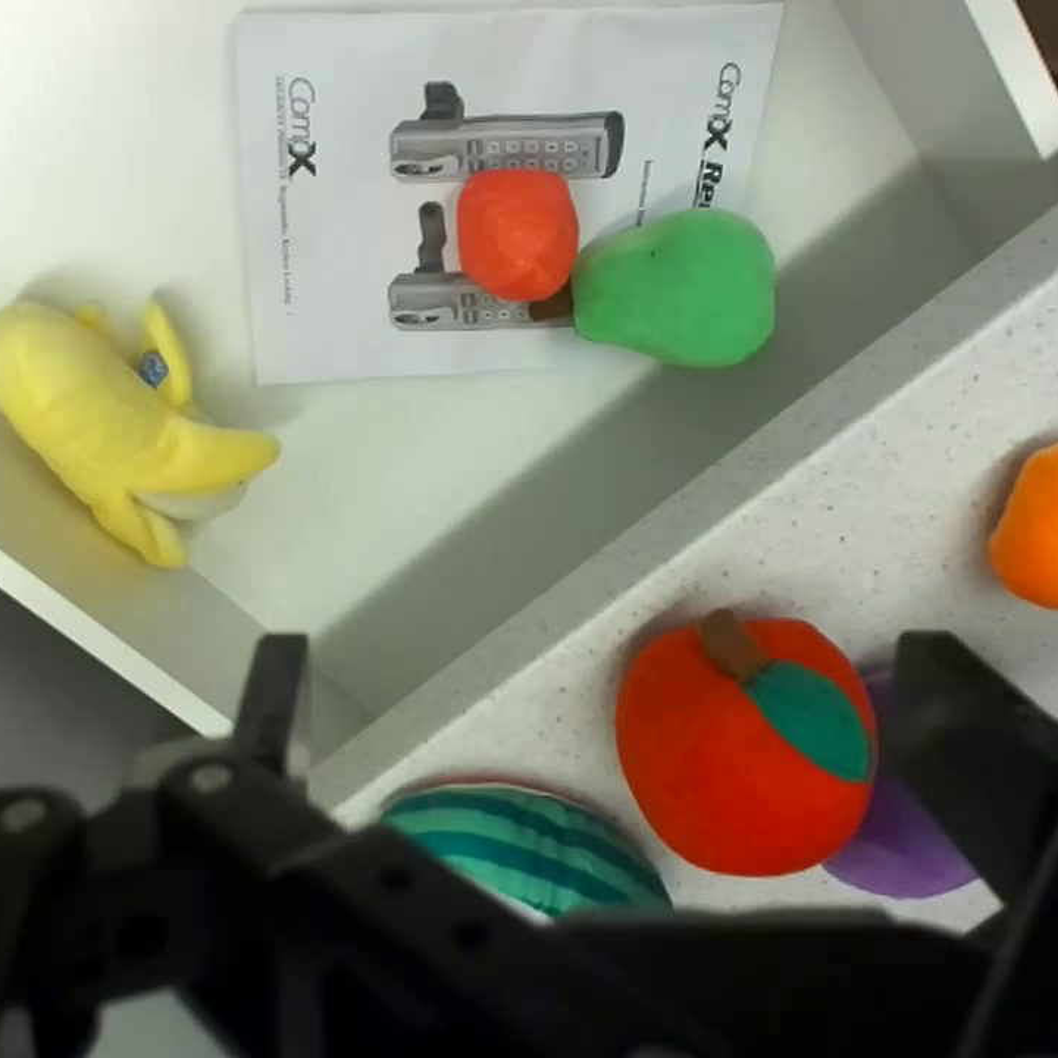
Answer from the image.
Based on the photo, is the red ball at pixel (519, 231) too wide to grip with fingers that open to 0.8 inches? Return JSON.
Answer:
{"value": true}
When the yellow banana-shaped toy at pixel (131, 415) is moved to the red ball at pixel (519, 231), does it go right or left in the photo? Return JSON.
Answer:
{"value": "right"}
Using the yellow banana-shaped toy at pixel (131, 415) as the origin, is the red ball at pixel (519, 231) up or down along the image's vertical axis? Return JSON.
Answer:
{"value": "up"}
